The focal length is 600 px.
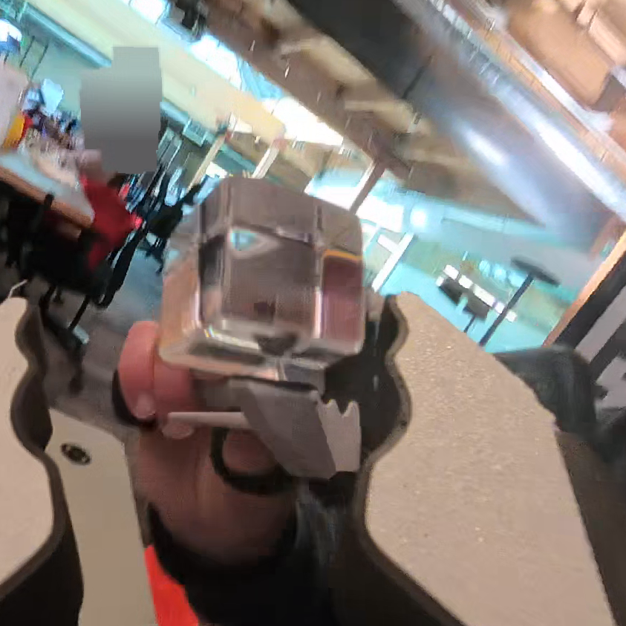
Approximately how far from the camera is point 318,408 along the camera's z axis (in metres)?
0.163

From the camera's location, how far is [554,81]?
4546mm

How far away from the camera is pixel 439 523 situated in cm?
7.6

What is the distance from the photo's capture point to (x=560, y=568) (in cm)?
7.3

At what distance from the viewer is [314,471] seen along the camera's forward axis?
7.28 inches

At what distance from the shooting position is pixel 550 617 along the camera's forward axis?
6.7cm
